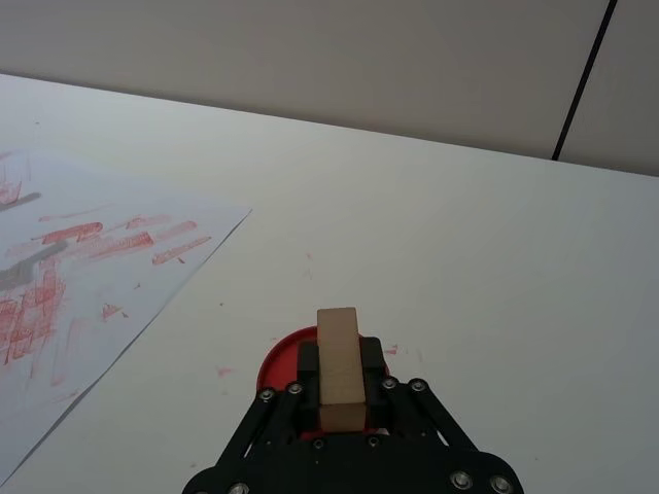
camera range to the stamp located at [339, 364]: 0.154 meters
depth reading for the paper located at [72, 279]: 0.261 meters
Euclidean distance point [58, 63] to the bare white table located at [463, 237]: 0.516 meters
true distance the stamp located at [339, 364] to the paper located at [72, 279]: 0.204 meters
relative depth the bare white table located at [463, 237] wrt point [581, 470]: 0.101 meters
farther item, point [58, 63] vs point [244, 353]: Point [58, 63]
